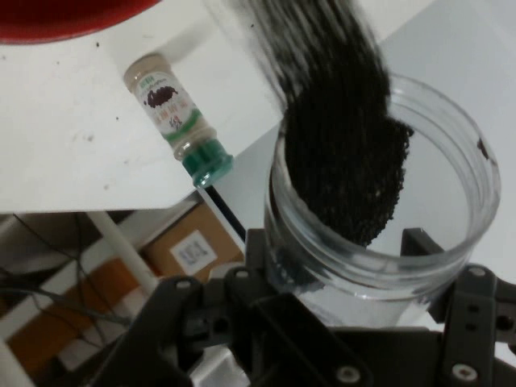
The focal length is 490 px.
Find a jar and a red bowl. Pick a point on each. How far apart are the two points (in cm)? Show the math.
Jar: pixel (149, 78), depth ≈ 36.8 cm
Red bowl: pixel (27, 20), depth ≈ 18.3 cm
Offset in the image plane ≈ 2.2 cm
Depth offset = 36.8 − 18.3 = 18.5 cm
Distance = √(offset in the image plane² + depth offset²) = √(2.2² + 18.5²) = 18.6 cm
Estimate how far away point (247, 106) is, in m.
0.630
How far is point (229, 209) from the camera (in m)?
0.965
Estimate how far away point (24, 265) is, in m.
1.576
